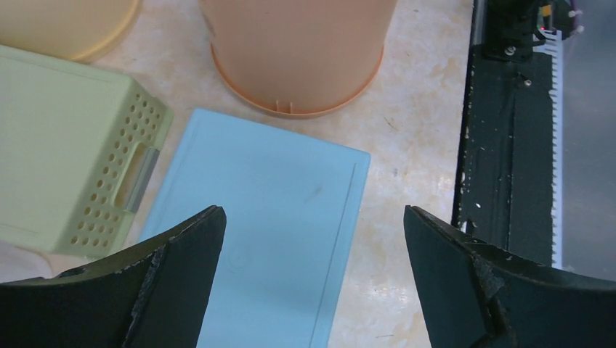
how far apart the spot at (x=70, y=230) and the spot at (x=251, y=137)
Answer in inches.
about 7.5 in

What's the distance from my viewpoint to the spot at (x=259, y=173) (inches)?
about 12.0 in

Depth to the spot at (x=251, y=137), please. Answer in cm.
about 31.6 cm

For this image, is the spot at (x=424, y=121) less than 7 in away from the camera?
no

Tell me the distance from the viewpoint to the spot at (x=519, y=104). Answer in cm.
about 42.7 cm

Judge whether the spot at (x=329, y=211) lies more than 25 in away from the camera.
no

